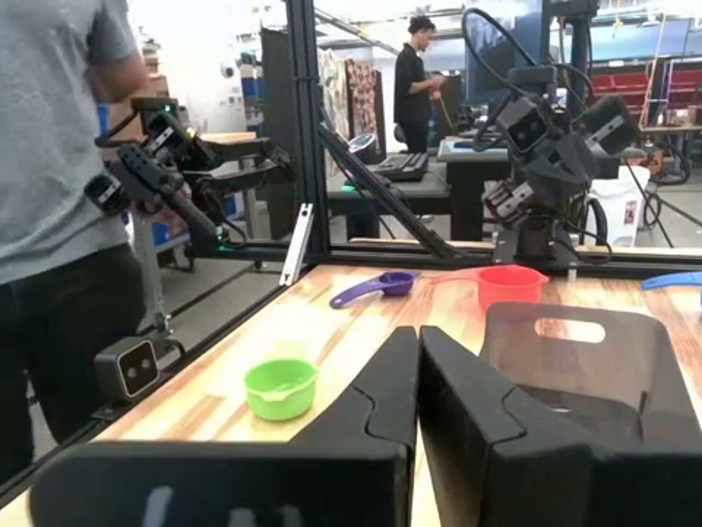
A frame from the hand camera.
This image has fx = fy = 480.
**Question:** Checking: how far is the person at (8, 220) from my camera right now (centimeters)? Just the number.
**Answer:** 62.6

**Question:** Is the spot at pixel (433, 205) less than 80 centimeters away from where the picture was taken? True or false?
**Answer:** false

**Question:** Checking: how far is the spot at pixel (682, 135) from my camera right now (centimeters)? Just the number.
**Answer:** 459.5

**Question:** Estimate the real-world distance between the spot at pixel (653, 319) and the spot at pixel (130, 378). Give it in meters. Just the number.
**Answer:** 0.462

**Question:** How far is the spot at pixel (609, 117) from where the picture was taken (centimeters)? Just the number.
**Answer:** 52.4

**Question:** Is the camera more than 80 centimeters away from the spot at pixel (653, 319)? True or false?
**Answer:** false

